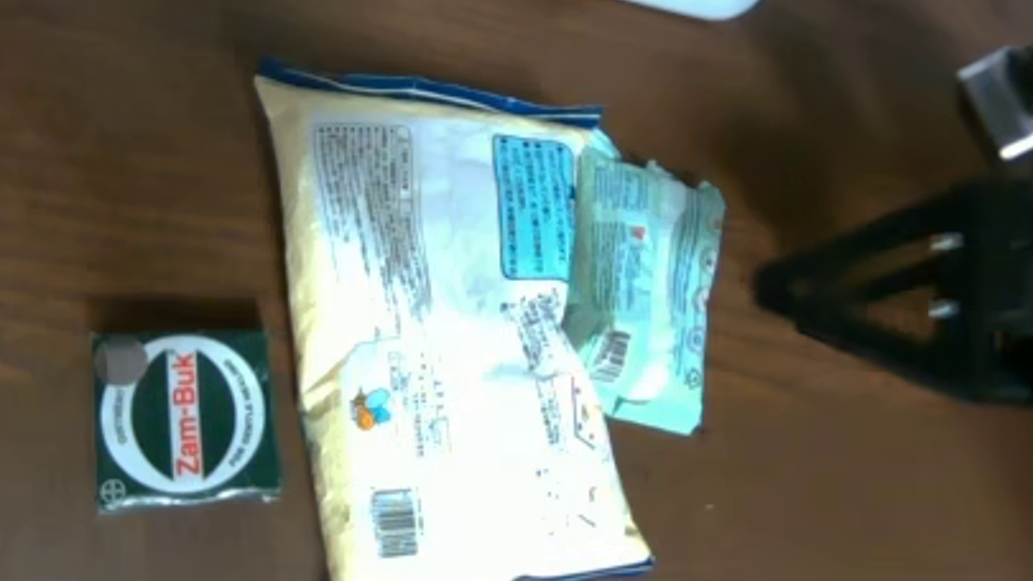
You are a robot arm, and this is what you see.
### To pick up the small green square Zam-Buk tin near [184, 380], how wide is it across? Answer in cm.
5.8

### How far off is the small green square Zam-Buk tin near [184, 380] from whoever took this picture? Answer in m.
0.294

